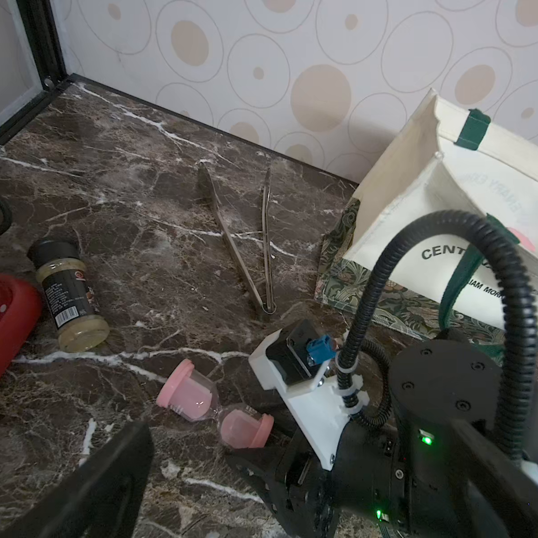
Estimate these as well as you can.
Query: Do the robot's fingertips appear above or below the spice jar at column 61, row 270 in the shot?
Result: below
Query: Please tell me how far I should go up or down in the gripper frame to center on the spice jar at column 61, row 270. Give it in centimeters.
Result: down 4.3
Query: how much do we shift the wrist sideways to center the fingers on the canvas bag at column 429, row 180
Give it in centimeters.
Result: right 11.7
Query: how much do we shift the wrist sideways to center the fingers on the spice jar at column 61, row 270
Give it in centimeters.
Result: left 22.2
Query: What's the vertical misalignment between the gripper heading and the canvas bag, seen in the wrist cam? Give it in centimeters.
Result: up 3.3
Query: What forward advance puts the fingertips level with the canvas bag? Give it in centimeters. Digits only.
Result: 20.4
